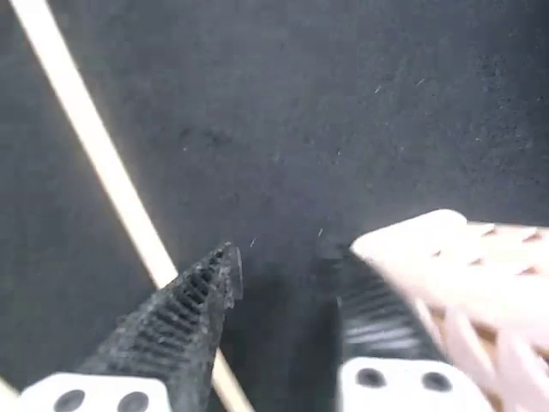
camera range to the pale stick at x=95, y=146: 12.0 centimeters
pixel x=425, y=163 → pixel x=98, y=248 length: 13.1 centimeters
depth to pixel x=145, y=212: 12.6 centimeters
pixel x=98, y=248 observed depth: 12.2 centimeters
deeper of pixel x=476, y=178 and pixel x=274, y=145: Pixel x=476, y=178
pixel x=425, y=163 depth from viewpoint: 16.5 centimeters
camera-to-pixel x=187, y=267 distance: 13.2 centimeters
